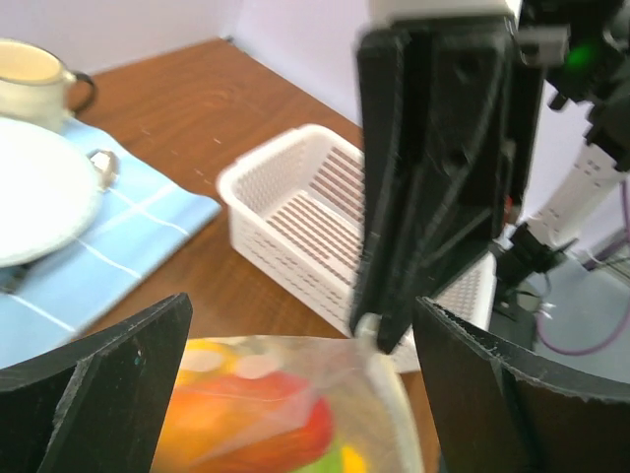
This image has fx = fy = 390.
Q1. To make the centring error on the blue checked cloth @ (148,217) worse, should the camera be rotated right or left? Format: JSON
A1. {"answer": "right"}

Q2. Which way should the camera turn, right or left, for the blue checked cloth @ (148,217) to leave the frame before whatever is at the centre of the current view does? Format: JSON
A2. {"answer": "right"}

